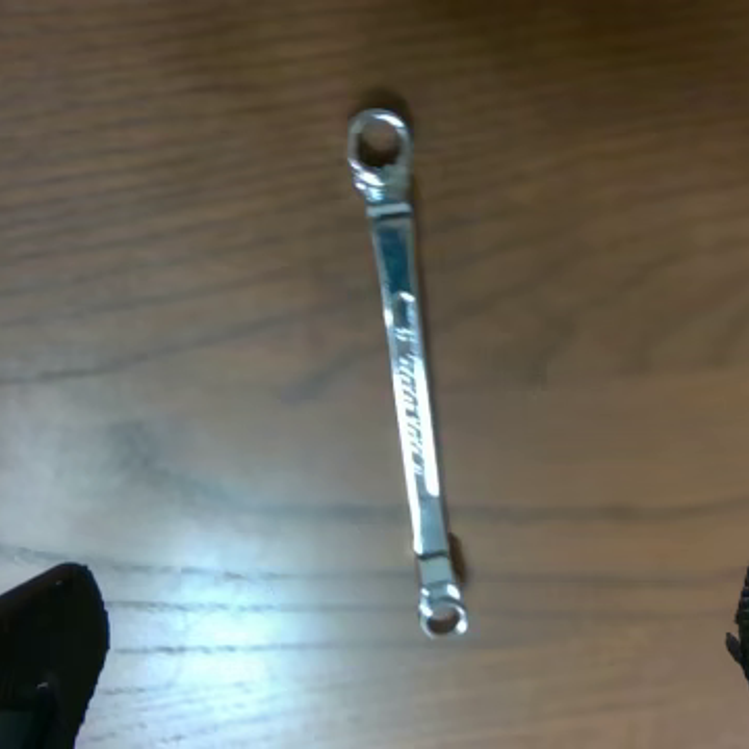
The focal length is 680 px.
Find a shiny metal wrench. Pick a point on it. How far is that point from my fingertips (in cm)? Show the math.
Where the fingertips would meet: pixel (406, 619), depth ~ 9.5 cm
Shiny metal wrench: pixel (379, 177), depth ~ 19.0 cm
Ahead = object depth - fingertip depth = 19.0 - 9.5 = 9.5 cm
Right of the fingertips ~ -0.8 cm
Down from the fingertips ~ -8.9 cm
Distance = sqrt(ahead**2 + right**2 + down**2) = sqrt(9.5**2 + (-0.8)**2 + (-8.9)**2) = 13.0 cm
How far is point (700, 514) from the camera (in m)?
0.238
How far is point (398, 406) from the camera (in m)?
0.205
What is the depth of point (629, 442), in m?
0.227
